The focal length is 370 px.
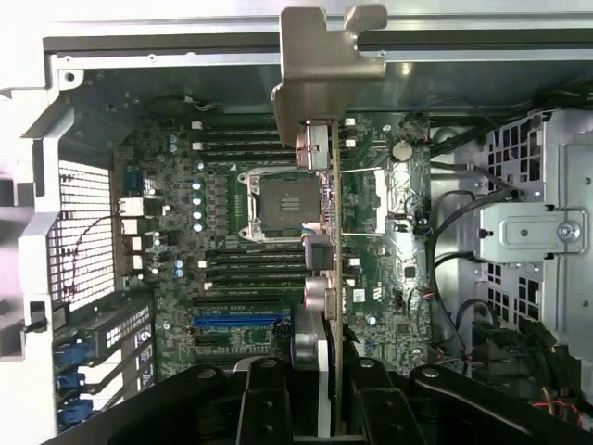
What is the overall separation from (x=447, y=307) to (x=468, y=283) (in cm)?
3.4

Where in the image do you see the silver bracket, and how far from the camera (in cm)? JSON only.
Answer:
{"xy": [326, 56], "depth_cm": 9.3}

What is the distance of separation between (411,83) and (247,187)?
0.576ft

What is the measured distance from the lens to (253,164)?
0.36 metres

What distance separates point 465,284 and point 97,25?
15.27 inches

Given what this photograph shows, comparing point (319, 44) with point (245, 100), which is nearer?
point (319, 44)

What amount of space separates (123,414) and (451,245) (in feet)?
1.19

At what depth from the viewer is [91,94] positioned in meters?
0.25

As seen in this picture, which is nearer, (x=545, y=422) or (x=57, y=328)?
(x=545, y=422)

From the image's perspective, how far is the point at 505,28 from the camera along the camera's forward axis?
215 mm

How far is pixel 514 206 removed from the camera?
28.9 centimetres

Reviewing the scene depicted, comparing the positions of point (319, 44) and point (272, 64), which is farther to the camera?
point (272, 64)

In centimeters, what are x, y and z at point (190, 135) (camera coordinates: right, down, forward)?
(-10.4, -9.0, 36.1)

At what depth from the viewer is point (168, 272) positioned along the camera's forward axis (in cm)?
37.0

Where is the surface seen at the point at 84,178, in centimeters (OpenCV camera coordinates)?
(-16.8, -3.8, 28.8)

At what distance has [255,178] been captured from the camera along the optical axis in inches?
14.22

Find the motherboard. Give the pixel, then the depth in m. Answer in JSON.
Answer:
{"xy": [233, 279], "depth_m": 0.367}

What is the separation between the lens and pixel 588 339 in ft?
0.95

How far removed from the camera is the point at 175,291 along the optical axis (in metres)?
0.37
